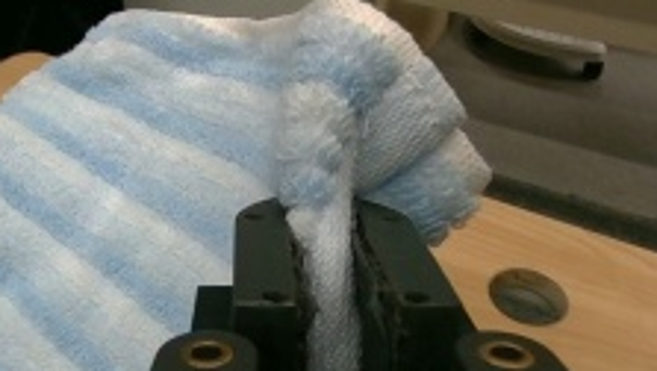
Say which is nearer to the lens: point x=16, y=363 or point x=646, y=278.
Answer: I'd say point x=16, y=363.
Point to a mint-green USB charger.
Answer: I can't answer that: there isn't a mint-green USB charger in the photo.
distance from point x=578, y=4 to the towel seen at x=81, y=225?
Answer: Best guess: 1333 mm.
